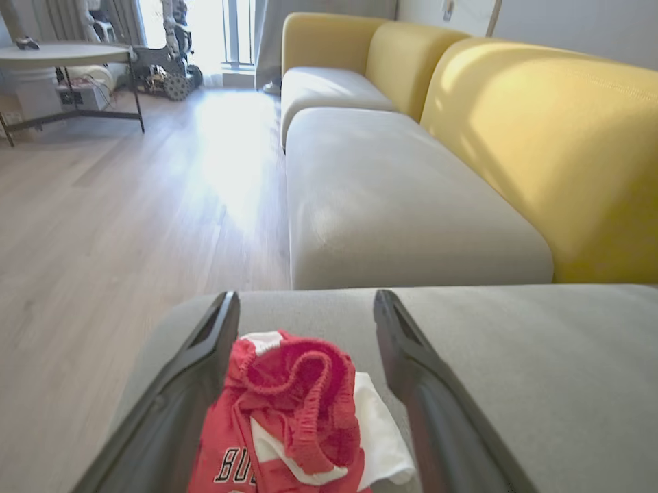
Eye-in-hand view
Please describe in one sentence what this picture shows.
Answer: The picture shows a two-fingered gripper above a crumpled red and white garment on a grey seat, with a yellow-backed sofa, a wooden-looking floor and a round table beyond.
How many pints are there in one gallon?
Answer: Eight pints
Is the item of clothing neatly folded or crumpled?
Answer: The item of clothing is crumpled.
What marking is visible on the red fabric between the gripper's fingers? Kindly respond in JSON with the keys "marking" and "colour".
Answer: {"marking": "partly visible block lettering with a pale outline", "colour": "black"}
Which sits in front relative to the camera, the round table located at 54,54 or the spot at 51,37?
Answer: round table located at 54,54
